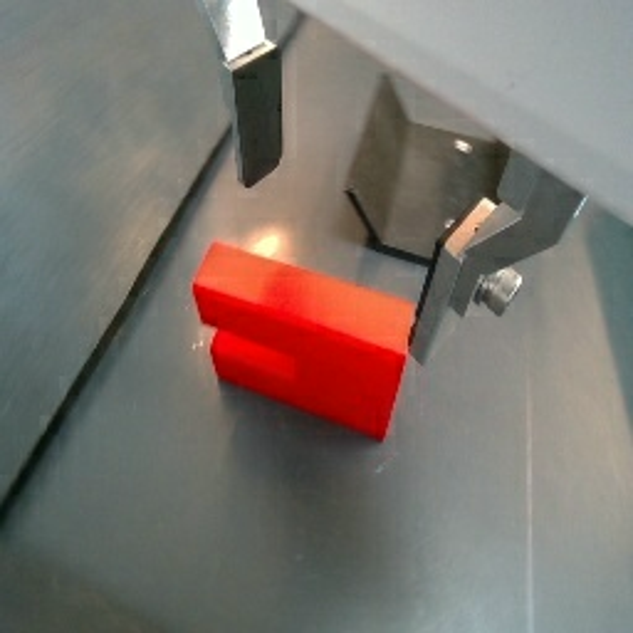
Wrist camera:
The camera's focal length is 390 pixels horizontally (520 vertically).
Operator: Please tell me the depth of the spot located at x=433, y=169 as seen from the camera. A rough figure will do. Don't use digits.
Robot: Twelve inches.
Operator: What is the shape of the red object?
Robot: It is a rectangular block with a slot cut into one end.
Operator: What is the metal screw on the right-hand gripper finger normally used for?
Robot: It is normally used to fasten parts together.
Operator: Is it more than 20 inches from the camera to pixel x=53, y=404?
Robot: Nope.
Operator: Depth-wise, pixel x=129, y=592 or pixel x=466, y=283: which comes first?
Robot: Pixel x=466, y=283.
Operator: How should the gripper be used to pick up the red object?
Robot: Place a jaw on either side and close gently.
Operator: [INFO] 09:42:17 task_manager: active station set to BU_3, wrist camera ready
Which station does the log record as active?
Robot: BU_3
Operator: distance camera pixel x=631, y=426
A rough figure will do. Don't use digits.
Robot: Eight inches.
